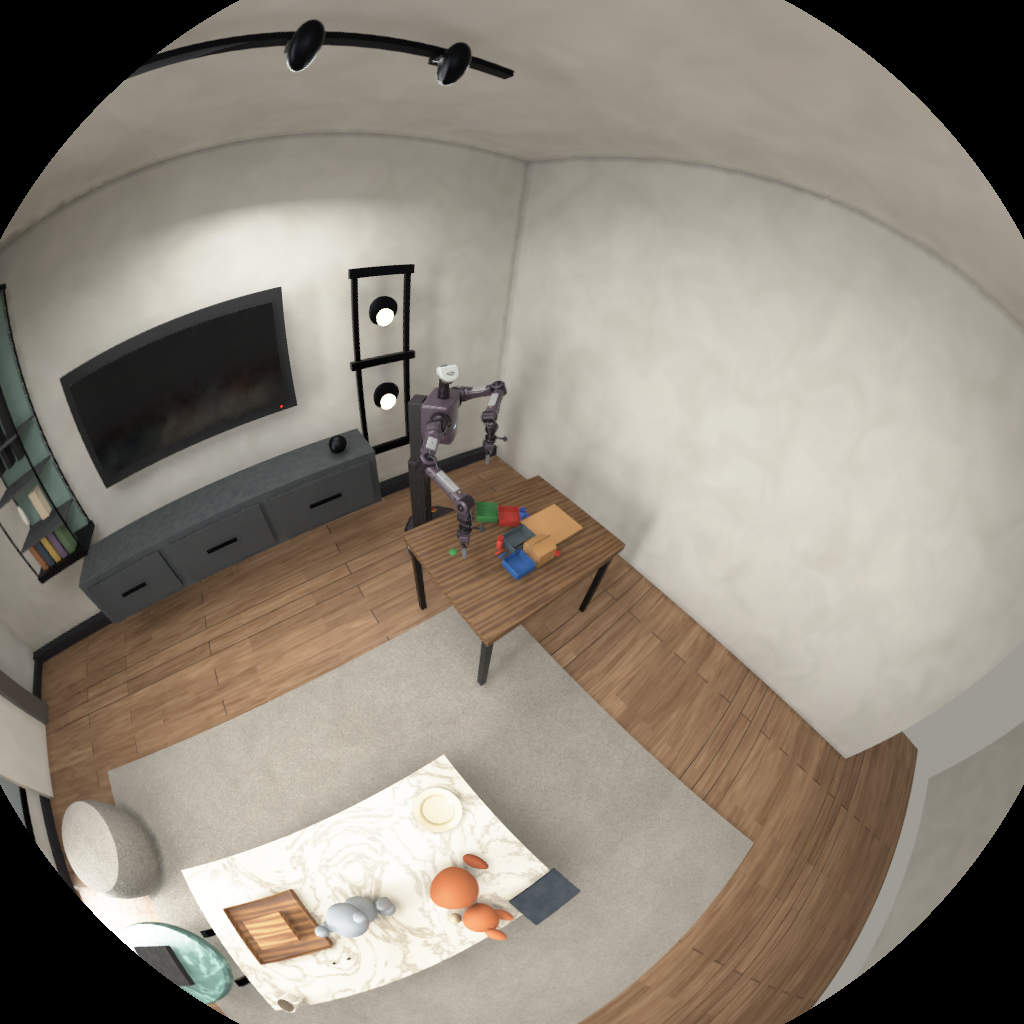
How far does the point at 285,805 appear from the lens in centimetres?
121.6

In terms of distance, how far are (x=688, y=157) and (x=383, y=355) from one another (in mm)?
2536

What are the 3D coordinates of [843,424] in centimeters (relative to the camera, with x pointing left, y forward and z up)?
(-183.9, 127.5, 48.5)

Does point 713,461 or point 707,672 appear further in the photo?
point 707,672

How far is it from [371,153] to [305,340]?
4.778 feet

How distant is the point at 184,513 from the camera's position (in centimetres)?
154.8

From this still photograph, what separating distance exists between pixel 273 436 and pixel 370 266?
1.47 metres

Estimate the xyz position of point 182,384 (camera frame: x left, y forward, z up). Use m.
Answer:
(2.030, 1.367, 0.785)

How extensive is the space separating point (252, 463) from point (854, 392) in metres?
4.04

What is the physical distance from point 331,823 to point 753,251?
3.61m

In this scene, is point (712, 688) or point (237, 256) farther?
point (712, 688)

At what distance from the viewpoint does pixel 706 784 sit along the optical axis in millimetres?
1592

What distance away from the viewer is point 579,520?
2210 mm

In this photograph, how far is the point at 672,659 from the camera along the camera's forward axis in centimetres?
234.0

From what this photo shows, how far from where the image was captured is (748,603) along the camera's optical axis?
2.16 meters

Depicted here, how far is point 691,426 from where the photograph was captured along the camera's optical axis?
6.902ft

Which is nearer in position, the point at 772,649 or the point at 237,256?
the point at 237,256

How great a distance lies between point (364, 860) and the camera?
0.87 m

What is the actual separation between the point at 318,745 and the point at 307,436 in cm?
226.3

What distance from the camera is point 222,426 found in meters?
1.74

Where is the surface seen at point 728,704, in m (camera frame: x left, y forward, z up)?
(-1.666, 2.045, -1.481)
